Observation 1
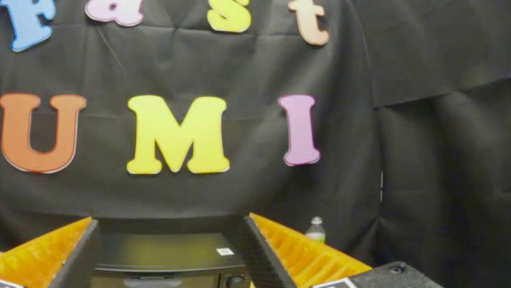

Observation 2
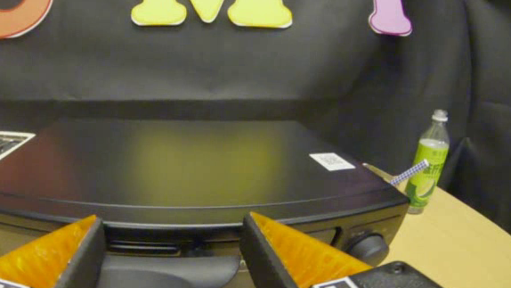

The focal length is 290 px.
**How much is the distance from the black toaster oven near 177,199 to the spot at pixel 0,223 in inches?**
4.6

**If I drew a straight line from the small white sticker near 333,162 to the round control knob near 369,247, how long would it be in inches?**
3.7

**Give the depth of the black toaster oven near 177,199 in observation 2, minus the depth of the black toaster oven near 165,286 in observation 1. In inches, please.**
-11.4

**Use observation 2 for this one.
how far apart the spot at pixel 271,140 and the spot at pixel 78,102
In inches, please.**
16.2

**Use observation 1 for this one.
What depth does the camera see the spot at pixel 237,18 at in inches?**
43.7

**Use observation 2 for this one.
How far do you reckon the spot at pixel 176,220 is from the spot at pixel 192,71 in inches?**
17.6

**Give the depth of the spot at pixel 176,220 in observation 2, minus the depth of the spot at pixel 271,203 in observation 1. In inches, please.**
-35.1

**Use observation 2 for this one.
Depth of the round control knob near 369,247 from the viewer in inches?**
7.2

